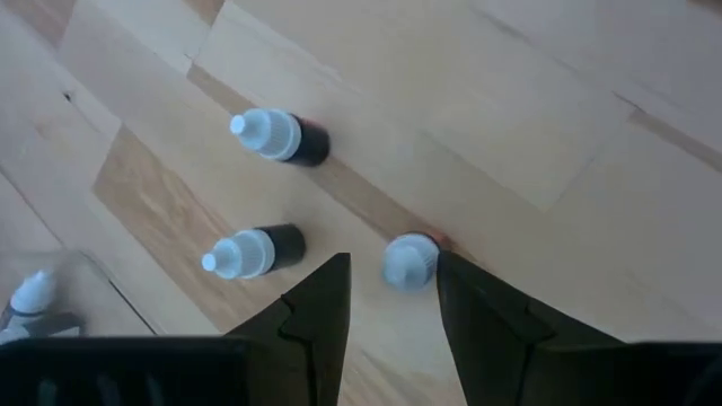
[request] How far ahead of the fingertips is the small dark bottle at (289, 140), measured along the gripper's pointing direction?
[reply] 34 mm.
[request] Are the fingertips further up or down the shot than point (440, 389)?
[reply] Up.
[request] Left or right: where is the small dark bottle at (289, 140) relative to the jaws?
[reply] Left.
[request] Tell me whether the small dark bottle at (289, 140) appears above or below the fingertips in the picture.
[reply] Above.
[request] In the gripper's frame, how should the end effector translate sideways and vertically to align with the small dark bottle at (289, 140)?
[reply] Left 37 mm and up 33 mm.
